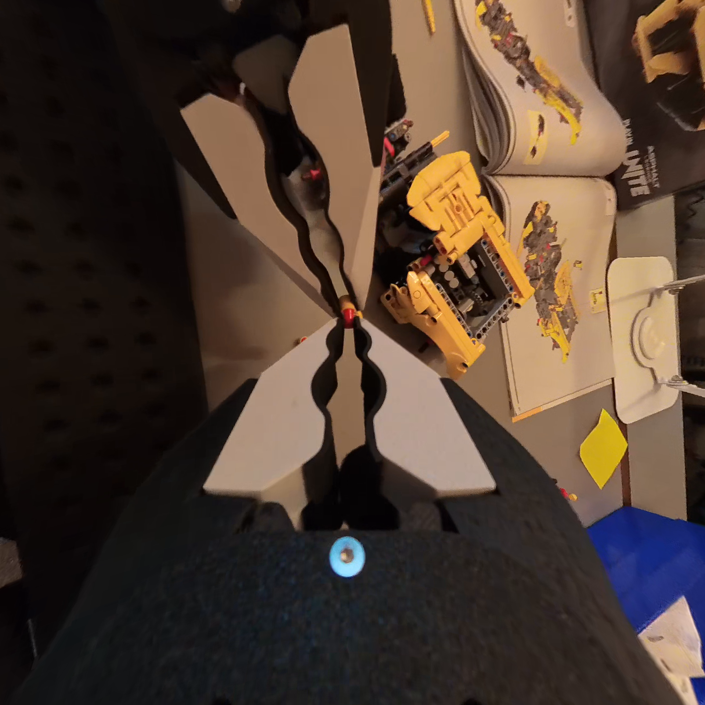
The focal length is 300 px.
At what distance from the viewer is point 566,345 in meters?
0.360

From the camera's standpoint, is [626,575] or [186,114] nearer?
[186,114]

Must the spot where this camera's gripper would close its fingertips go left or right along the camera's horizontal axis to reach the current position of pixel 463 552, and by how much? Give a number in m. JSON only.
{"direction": "right", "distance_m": 0.020}

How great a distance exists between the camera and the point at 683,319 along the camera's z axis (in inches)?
73.91

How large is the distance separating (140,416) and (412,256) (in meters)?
0.222

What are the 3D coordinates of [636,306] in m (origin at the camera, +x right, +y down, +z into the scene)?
(0.397, -0.064, 0.414)

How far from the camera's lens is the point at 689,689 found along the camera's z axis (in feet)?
1.002

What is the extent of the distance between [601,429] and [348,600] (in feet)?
1.565

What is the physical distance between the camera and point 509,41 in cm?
31.1

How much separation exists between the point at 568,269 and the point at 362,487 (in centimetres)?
34.2

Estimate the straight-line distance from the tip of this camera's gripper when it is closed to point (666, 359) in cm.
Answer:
55.2

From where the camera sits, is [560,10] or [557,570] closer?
[557,570]

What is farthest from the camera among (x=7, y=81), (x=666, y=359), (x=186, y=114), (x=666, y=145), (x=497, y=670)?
(x=666, y=359)

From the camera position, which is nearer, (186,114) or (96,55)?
(186,114)

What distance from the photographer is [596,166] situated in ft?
1.103

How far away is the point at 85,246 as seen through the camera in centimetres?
16.6

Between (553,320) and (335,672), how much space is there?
40.1 centimetres

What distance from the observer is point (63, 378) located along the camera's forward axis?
16.3 centimetres

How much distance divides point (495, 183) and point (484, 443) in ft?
1.018

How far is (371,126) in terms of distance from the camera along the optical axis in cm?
10.7

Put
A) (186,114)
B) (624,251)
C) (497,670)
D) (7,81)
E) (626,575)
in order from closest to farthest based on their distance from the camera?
(497,670), (186,114), (7,81), (626,575), (624,251)

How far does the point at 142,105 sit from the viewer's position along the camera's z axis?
177 millimetres

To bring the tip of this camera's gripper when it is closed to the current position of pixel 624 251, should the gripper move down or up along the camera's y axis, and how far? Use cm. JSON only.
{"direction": "up", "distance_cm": 12.4}

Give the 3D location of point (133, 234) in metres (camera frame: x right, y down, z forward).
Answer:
(-0.130, -0.070, 0.175)

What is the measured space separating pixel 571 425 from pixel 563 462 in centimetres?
4.7

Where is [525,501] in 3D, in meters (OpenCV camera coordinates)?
(0.036, 0.031, 0.061)

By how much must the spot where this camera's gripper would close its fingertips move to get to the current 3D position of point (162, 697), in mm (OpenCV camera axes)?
(-23, 58, -116)
